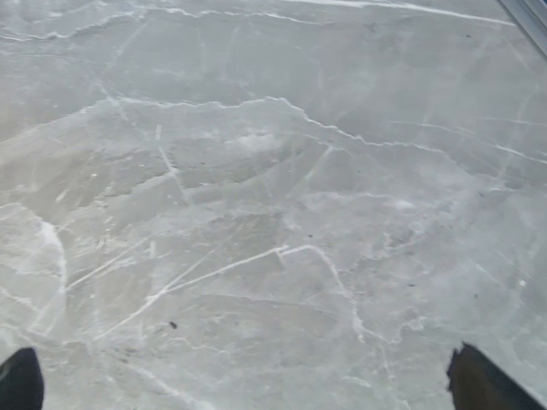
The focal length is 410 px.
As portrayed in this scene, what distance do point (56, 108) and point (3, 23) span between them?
0.385ft

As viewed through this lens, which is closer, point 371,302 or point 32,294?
point 371,302

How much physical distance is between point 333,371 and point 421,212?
0.106 meters

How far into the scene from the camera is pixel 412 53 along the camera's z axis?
305mm

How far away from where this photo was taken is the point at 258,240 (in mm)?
285

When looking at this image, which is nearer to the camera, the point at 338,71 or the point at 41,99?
the point at 338,71

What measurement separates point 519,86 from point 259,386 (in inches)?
10.00

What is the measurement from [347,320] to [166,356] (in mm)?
115

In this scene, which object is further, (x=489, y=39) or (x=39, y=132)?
(x=39, y=132)

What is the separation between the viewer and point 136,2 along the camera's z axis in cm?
34.5

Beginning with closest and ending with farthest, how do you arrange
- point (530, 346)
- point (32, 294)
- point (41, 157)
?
point (530, 346), point (32, 294), point (41, 157)

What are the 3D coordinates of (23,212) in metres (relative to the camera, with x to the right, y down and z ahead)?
(-0.192, 0.004, 0.307)

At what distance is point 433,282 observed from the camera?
0.882 ft

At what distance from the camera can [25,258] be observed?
0.979 ft

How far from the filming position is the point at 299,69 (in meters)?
0.313

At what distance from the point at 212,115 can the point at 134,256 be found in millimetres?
111

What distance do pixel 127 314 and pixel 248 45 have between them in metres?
0.207

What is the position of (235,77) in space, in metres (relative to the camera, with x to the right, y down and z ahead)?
(-0.031, -0.096, 0.316)

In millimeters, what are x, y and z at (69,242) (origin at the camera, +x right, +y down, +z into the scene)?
(-149, 23, 298)

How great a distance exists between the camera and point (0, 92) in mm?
336

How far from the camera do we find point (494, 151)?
0.283m

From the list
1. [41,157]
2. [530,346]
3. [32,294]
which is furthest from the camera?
[41,157]

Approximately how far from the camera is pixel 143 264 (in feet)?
0.948
